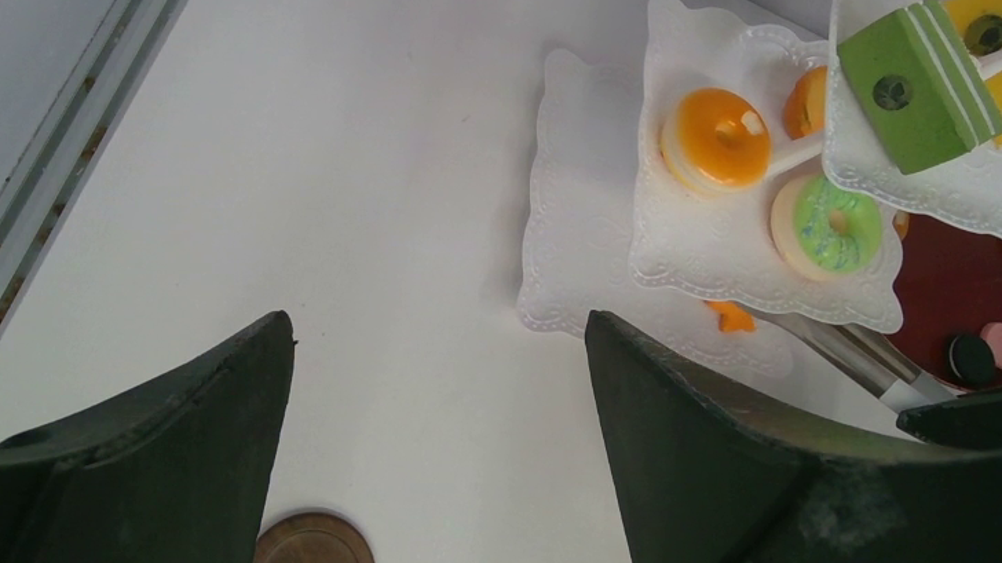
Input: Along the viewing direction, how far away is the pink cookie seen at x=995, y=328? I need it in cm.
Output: 56.4 centimeters
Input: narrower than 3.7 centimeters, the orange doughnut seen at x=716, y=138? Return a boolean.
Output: false
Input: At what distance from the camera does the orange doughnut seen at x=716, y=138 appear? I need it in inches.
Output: 13.8 inches
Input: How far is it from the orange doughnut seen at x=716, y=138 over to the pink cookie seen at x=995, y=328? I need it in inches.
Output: 17.6 inches
